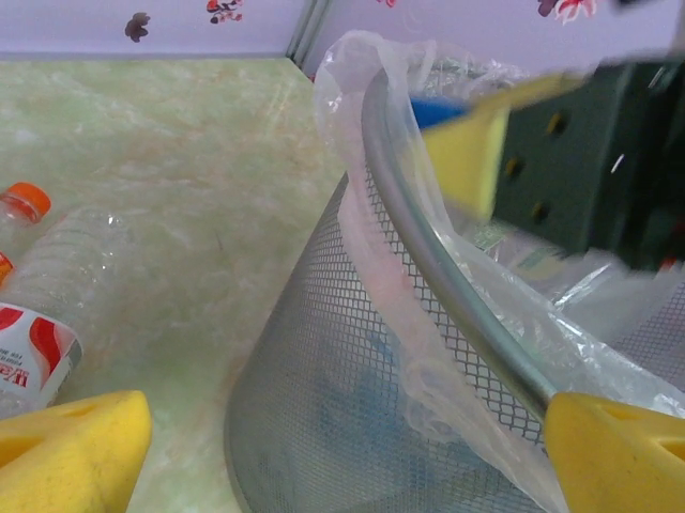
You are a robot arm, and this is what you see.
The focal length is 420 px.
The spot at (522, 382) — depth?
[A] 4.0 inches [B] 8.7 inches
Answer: [A] 4.0 inches
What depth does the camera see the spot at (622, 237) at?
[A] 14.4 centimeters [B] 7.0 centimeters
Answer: [A] 14.4 centimeters
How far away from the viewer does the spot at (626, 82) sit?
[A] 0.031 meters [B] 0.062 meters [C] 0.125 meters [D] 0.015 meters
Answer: [C] 0.125 meters
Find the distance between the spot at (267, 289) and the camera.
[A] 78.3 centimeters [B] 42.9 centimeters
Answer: [B] 42.9 centimeters
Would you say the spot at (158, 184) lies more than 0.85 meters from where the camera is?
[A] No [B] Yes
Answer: [A] No
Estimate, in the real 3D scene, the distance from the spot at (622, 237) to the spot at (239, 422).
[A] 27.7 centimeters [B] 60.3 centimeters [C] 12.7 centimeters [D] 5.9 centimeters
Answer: [A] 27.7 centimeters
